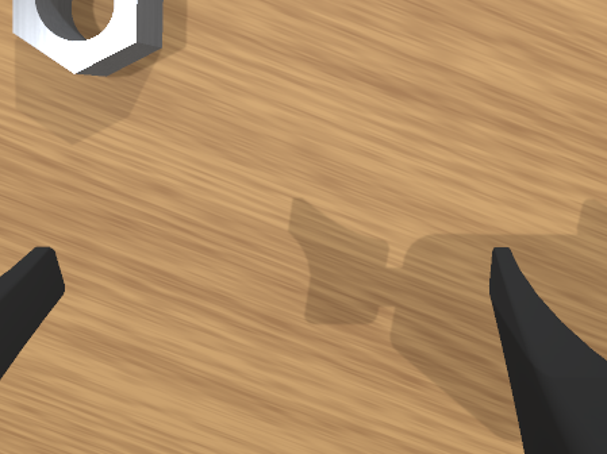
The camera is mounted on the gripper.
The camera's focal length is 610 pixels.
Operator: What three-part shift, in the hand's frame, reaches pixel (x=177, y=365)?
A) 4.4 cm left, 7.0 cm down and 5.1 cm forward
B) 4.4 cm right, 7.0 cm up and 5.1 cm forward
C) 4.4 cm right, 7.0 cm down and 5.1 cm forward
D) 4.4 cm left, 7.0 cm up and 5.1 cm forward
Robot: A
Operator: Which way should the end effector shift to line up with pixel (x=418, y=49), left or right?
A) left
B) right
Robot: B
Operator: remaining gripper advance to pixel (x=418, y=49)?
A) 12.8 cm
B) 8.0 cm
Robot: B
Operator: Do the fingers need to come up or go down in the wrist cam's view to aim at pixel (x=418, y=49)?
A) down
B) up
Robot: B
